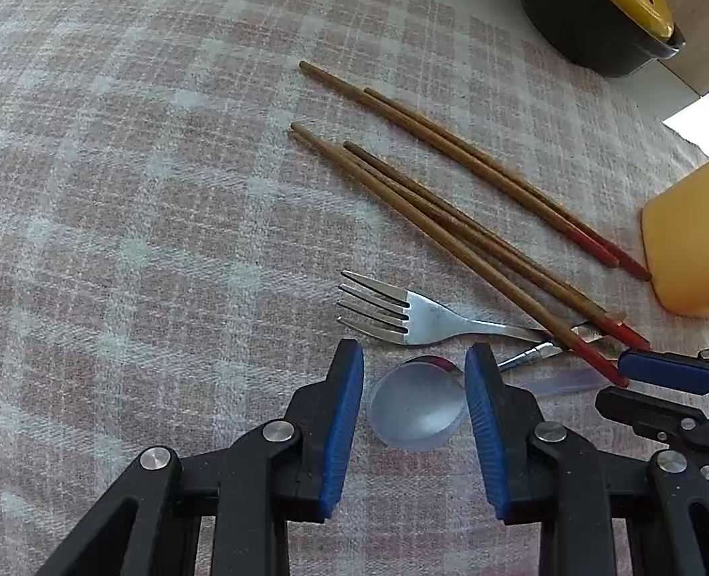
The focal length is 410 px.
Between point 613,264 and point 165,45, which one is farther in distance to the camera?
point 613,264

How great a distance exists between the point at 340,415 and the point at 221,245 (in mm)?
99

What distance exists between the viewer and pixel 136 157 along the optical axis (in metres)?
0.158

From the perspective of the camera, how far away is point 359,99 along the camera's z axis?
0.196 meters

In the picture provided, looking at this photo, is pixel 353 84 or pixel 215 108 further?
pixel 353 84

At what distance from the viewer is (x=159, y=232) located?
15.5cm

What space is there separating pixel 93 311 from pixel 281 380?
8.1 centimetres

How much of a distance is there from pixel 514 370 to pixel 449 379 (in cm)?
4.2

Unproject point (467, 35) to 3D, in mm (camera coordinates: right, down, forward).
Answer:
(75, -176, 242)

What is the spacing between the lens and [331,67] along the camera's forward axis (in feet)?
0.657

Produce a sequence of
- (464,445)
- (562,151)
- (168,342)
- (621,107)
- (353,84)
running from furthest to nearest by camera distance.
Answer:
(621,107) > (562,151) > (353,84) > (464,445) > (168,342)

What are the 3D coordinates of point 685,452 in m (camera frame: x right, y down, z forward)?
(0.130, 0.072, 0.117)

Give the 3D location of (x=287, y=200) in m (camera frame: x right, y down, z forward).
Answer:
(-0.029, -0.037, 0.175)

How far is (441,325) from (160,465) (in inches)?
5.35

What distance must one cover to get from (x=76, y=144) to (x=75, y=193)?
2.5 centimetres

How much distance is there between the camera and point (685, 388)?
15.4cm

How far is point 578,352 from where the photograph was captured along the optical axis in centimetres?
18.9

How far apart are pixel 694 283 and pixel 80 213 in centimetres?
34.2

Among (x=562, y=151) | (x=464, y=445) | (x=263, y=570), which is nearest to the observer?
(x=263, y=570)

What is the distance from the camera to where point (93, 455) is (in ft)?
0.414

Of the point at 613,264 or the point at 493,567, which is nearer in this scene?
the point at 493,567

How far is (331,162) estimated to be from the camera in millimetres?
186

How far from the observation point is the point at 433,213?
0.188 m
